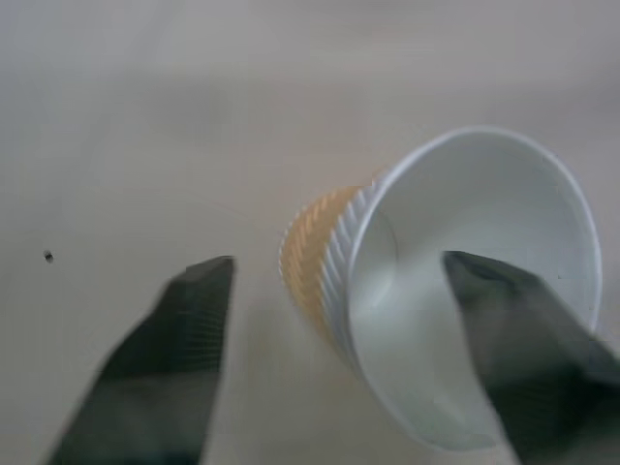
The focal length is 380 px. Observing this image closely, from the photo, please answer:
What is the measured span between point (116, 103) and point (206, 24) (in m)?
0.05

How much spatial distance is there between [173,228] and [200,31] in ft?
0.27

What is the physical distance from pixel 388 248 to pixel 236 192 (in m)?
0.07

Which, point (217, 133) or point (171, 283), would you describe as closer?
point (171, 283)

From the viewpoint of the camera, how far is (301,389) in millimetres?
148

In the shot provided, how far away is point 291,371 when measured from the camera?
14.8 cm

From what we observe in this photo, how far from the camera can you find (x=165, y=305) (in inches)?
2.80

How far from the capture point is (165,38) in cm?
15.2

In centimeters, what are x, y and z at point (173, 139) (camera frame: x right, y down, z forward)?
(-5.3, -3.7, 15.4)

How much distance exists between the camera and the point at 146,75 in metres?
0.15

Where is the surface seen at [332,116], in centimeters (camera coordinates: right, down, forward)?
(1.2, -5.2, 17.2)

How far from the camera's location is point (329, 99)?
0.17 m

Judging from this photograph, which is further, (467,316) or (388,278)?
(388,278)

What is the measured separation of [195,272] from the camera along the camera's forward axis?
8.6 cm

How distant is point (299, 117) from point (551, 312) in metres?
0.13

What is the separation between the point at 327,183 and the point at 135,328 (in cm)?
11.8

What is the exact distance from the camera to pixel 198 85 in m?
0.16

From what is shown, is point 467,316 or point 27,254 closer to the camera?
point 467,316

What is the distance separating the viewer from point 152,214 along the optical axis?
0.498ft

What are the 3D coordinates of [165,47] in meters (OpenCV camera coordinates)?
(-0.056, -0.074, 0.152)

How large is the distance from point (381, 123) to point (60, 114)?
13.3 centimetres
